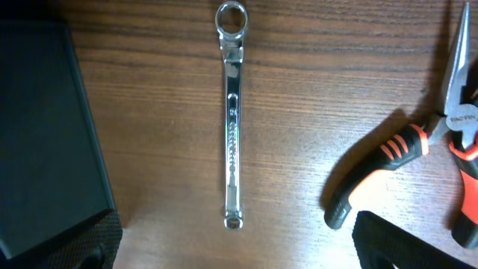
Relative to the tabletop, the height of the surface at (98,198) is 1.7 cm.
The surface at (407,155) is 1.8 cm above the tabletop.
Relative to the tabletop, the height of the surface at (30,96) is 3.9 cm.
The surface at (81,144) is 1.6 cm above the tabletop.
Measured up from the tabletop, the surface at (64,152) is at 3.1 cm.
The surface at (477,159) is 1.6 cm above the tabletop.
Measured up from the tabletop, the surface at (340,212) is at 1.6 cm.
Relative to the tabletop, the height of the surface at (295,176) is 0.0 cm.
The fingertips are 8.3 cm off the tabletop.
